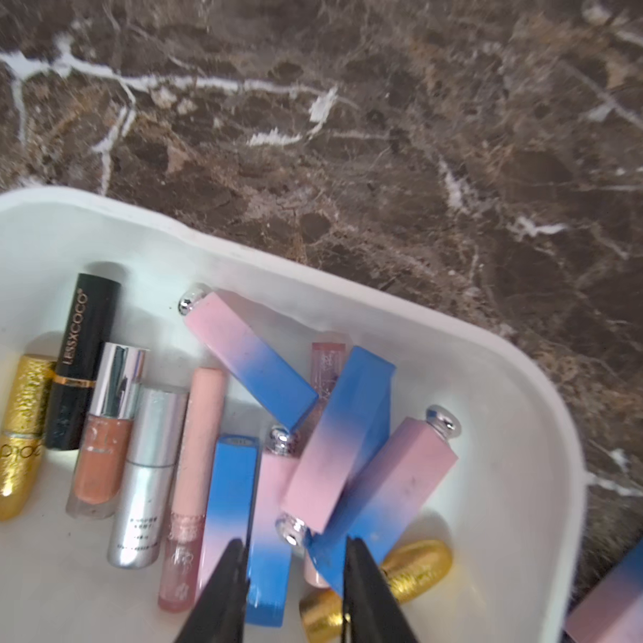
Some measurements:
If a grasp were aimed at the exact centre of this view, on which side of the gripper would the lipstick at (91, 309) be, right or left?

left

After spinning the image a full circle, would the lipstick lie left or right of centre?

left

